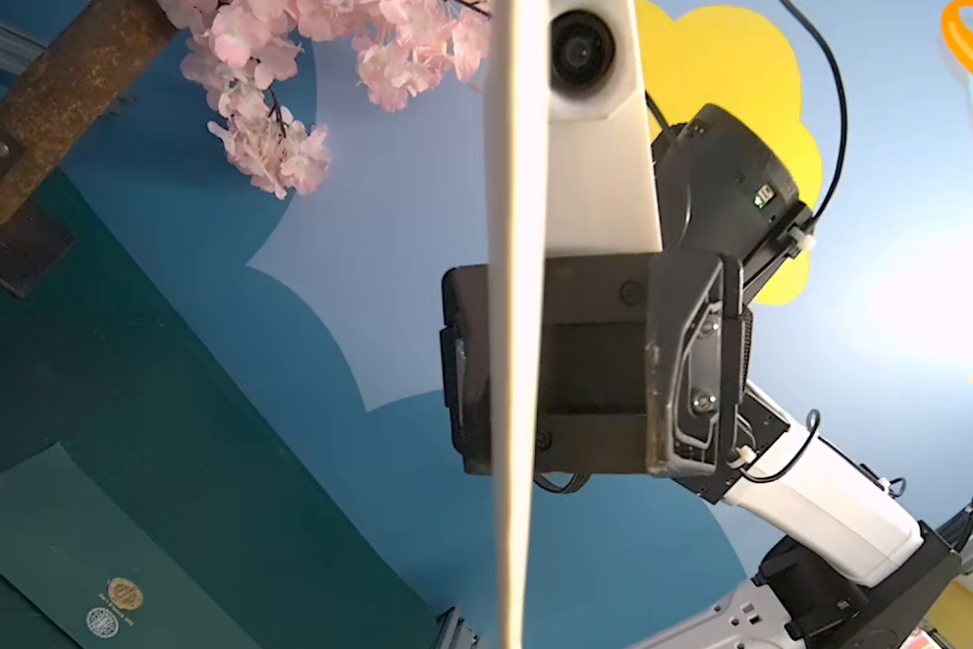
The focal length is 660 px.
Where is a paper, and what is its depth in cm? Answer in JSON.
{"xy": [46, 527], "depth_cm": 42.0}
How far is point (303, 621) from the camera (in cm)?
57.3
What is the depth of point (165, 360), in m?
0.633
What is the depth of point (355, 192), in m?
0.720
